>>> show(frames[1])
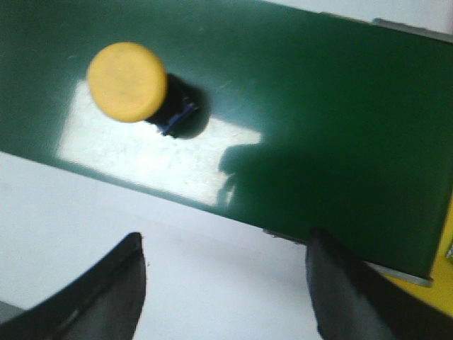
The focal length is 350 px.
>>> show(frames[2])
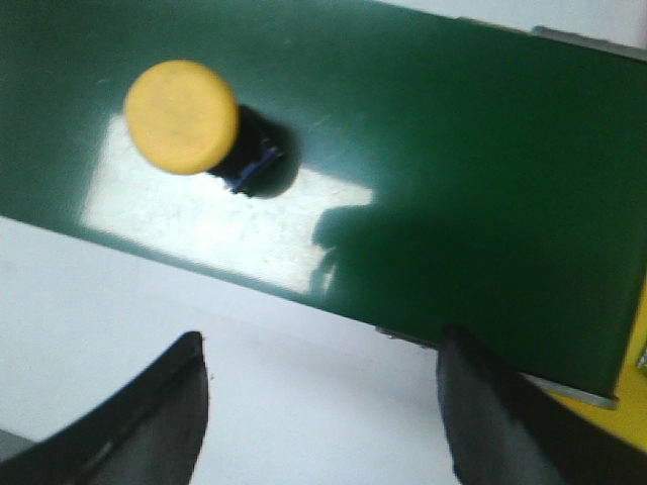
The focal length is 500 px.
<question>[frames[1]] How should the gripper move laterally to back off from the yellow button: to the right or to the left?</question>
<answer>Right</answer>
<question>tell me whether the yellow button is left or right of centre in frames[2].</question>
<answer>Left</answer>
